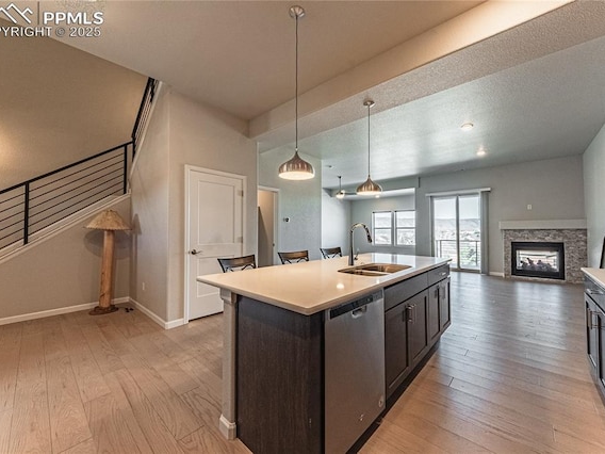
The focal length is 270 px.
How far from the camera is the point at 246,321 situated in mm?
1580

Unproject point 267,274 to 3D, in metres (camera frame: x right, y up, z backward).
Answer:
(-0.27, -0.37, -2.12)

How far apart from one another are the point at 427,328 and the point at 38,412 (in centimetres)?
298

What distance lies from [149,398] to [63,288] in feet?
10.8

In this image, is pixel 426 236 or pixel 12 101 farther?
pixel 426 236

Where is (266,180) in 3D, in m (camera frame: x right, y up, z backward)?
(-0.72, 0.95, -5.53)

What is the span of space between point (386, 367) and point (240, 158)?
3543mm

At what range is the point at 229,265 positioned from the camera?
101 inches

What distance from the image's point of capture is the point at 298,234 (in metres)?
6.12

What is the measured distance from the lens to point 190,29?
7.85ft

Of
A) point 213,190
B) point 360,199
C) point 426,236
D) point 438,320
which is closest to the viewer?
point 438,320

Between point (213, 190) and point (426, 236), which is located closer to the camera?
point (213, 190)

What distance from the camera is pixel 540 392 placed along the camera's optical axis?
6.54ft

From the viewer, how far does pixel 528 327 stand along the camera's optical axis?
3.26 meters

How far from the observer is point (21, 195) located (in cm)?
470

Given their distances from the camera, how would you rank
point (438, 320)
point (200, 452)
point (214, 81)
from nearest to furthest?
point (200, 452) < point (438, 320) < point (214, 81)

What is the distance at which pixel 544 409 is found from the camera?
1.81 metres

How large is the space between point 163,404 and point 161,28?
305 cm

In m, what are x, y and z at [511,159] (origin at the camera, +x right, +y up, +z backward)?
(5.07, 1.64, -6.34)

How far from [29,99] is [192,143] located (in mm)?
3648

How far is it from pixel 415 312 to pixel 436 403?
63cm

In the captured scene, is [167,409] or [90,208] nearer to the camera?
[167,409]

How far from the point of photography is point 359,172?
7727 millimetres
